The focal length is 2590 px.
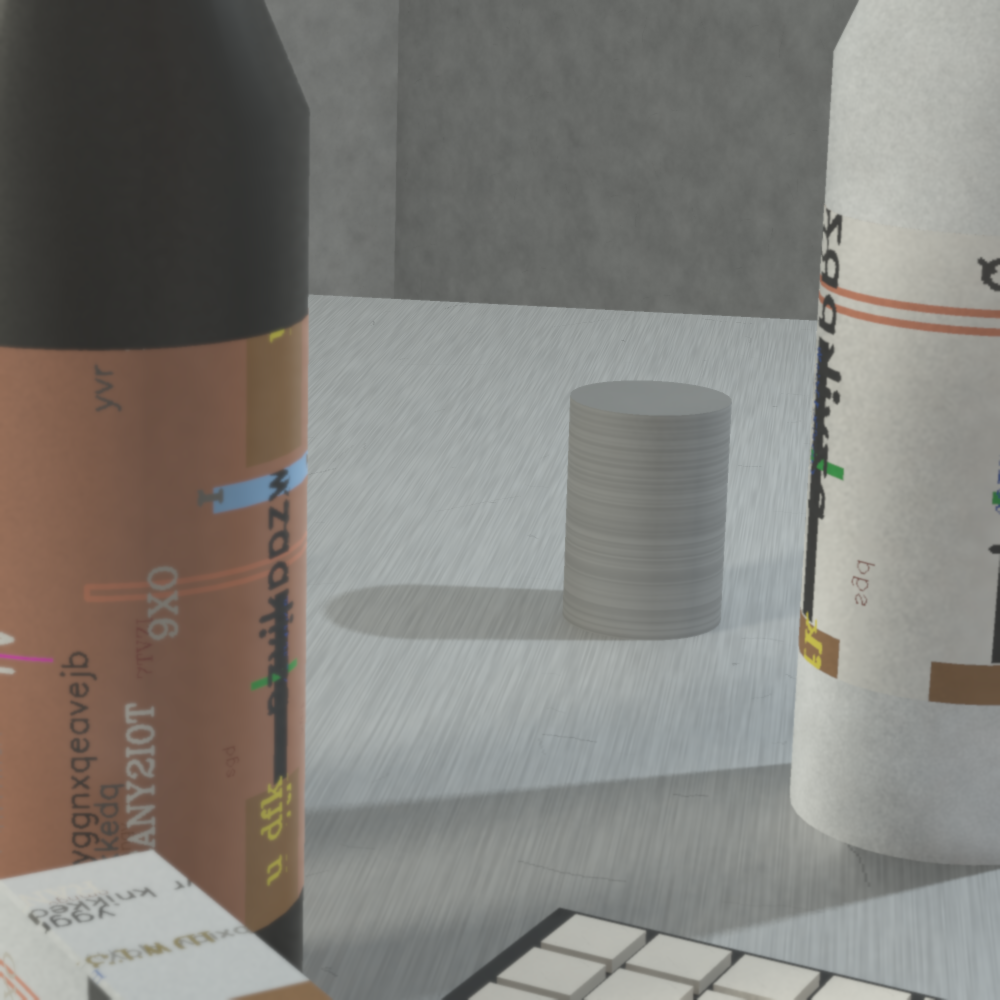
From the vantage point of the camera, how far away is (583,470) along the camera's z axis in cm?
77.3

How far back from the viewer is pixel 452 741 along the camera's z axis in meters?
0.686

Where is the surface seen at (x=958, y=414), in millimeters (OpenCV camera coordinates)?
(104, -19, 587)

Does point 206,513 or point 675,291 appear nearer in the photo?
point 206,513

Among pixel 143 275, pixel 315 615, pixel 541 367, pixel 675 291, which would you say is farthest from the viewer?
pixel 675 291

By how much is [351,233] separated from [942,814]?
4.297 m

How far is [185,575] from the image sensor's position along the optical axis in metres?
0.443

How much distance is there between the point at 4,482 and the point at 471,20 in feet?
14.159

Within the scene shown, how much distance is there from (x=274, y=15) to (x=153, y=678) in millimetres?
4297

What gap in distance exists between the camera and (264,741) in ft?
1.522

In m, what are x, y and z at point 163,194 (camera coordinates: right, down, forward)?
(-0.055, -0.050, 0.425)

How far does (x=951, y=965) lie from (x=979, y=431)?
12.0 centimetres

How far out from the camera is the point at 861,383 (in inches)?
23.60

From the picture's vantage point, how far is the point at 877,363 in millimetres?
595

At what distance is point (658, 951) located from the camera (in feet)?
1.713

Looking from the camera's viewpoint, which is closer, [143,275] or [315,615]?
[143,275]

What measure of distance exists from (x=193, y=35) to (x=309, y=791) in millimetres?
267

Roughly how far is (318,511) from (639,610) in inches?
6.84

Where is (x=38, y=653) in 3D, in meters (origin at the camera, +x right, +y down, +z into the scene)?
(-0.079, 0.026, 0.441)

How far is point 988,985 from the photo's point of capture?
0.550 m

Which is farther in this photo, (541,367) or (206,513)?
(541,367)

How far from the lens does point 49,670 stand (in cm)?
44.2

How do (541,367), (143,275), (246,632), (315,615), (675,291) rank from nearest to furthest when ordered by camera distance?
(143,275) → (246,632) → (315,615) → (541,367) → (675,291)
